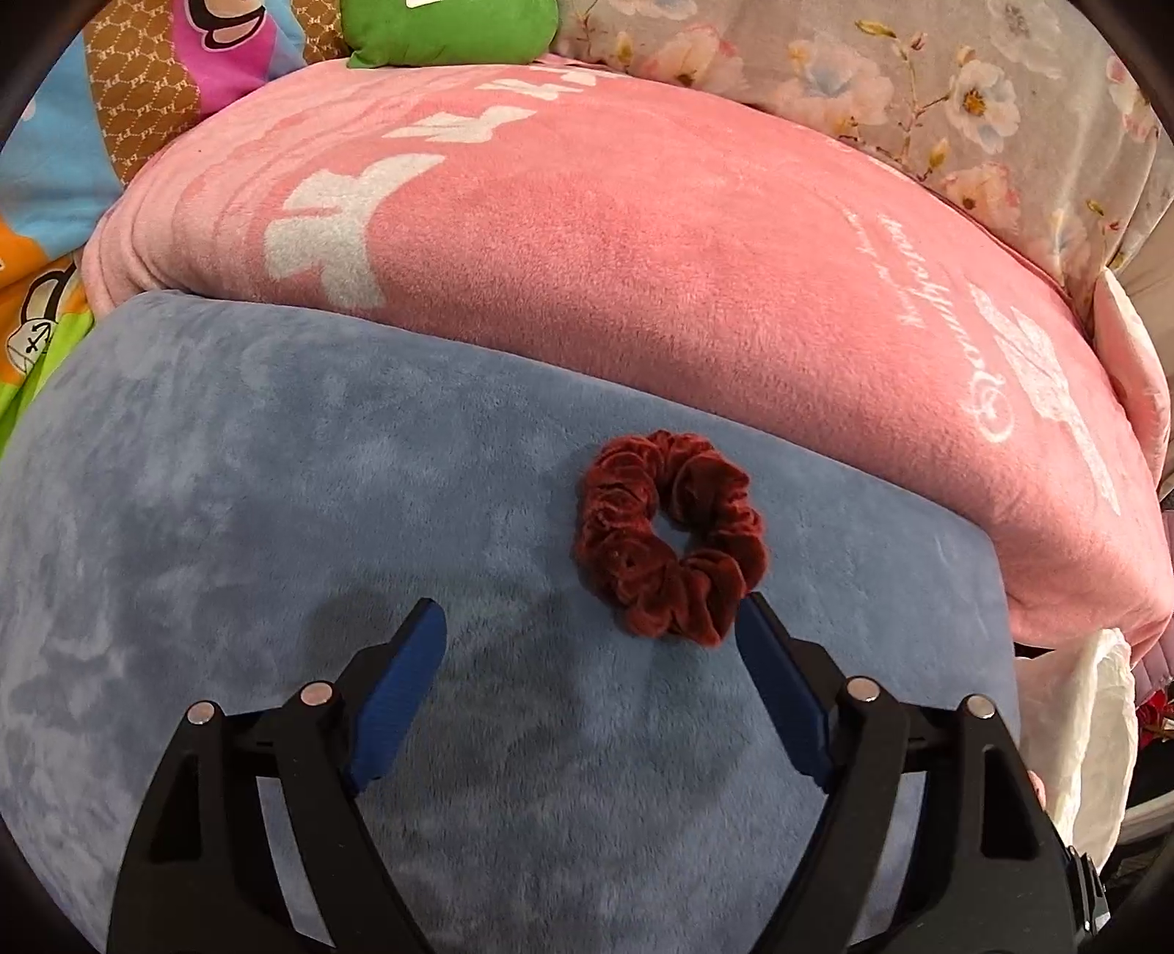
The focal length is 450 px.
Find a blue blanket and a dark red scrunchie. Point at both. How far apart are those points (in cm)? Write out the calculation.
Blue blanket: at (234, 492), depth ≈ 14.9 cm
Dark red scrunchie: at (690, 597), depth ≈ 13.8 cm
Offset across the image ≈ 18.6 cm
Depth offset = 14.9 - 13.8 = 1.1 cm
Distance = √(offset across the image² + depth offset²) = √(18.6² + 1.1²) = 18.6 cm
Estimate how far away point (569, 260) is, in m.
0.19
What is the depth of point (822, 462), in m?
0.21
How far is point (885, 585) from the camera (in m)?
0.18
